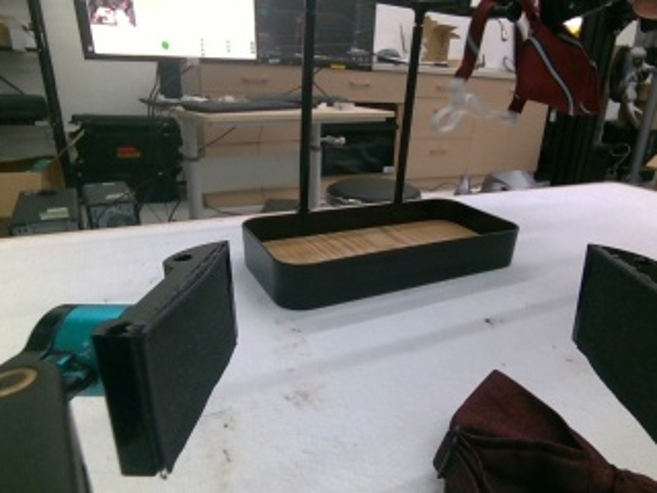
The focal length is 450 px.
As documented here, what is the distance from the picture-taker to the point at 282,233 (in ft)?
1.187

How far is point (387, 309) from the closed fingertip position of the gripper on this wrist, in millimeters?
172

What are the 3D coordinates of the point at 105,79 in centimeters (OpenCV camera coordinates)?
(-130.3, -98.4, 270.7)

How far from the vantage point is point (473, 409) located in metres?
0.168

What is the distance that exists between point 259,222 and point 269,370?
152mm

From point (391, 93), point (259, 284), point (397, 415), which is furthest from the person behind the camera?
point (391, 93)

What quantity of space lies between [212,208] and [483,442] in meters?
2.643

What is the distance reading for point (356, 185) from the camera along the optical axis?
1490 millimetres

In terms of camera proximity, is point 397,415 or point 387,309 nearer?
point 397,415

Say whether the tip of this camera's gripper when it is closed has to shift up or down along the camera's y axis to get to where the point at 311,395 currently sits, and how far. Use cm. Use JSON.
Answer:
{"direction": "down", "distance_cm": 6.0}

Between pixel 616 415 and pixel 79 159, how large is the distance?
284.3 cm

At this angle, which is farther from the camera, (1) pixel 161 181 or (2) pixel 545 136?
(2) pixel 545 136

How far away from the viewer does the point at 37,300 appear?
0.285 metres

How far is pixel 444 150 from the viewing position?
2.973 m

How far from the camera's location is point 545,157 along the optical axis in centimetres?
343.2

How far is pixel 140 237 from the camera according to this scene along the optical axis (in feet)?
1.281

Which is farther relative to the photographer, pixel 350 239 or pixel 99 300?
pixel 350 239

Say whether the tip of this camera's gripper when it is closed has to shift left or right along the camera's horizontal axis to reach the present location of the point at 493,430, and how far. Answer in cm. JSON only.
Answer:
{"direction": "right", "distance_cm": 4.2}

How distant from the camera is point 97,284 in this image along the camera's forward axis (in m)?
0.307

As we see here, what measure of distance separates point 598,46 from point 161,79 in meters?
1.513

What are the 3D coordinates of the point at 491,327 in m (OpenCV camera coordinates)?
(0.098, 0.049, 0.261)

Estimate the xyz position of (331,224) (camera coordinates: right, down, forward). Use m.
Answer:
(0.003, -0.018, 0.380)

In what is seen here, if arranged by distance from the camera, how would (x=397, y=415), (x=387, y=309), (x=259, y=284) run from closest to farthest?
(x=397, y=415) < (x=387, y=309) < (x=259, y=284)

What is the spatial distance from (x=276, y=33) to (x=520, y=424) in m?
1.900

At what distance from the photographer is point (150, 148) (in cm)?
261.1

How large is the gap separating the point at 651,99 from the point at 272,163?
2.377m

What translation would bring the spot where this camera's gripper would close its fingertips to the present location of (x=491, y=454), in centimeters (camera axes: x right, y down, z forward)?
(3.7, 6.3, 3.3)
